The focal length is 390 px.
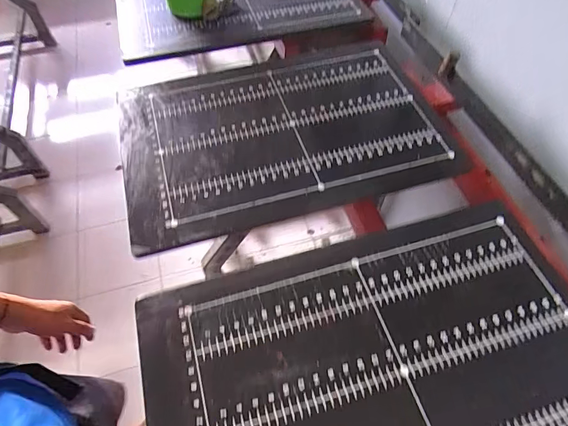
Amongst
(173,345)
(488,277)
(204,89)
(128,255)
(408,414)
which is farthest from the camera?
(128,255)

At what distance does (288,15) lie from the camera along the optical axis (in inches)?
39.63

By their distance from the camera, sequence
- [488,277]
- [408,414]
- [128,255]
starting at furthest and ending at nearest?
[128,255]
[488,277]
[408,414]

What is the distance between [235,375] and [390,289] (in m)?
0.245

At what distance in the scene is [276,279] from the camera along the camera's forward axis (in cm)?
56.6

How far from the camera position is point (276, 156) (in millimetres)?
710

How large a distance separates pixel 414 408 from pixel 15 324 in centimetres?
54.7

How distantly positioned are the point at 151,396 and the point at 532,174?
690 millimetres

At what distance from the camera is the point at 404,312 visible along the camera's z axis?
21.17 inches

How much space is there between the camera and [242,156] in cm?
72.8

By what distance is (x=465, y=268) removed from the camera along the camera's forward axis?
0.575 metres

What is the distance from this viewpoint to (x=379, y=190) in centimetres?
69.1

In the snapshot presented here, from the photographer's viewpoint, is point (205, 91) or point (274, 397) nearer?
point (274, 397)

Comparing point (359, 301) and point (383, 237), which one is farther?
point (383, 237)

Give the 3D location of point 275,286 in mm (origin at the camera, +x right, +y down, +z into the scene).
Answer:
(-13, 107, 562)

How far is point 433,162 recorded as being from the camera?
0.699 m

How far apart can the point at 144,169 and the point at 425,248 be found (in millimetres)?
499

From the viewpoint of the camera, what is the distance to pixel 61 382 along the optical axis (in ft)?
1.695

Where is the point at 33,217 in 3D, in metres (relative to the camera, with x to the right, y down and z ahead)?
(-1.088, 0.021, 1.670)

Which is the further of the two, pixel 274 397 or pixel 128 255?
pixel 128 255

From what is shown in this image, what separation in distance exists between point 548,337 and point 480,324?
0.089 metres

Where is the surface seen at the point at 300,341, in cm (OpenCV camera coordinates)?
(2.3, 17.3, 51.6)

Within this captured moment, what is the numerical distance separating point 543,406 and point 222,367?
1.303 feet
